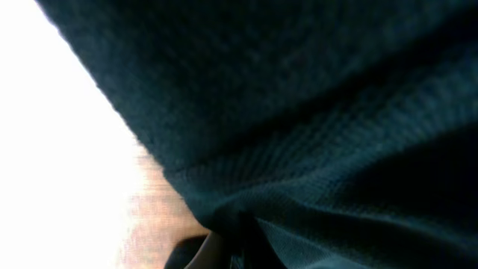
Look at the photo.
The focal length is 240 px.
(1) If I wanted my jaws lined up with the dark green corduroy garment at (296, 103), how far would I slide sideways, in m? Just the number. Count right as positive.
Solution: 0.018
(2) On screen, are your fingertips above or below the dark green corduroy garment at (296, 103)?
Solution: below
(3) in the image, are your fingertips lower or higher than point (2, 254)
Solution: higher
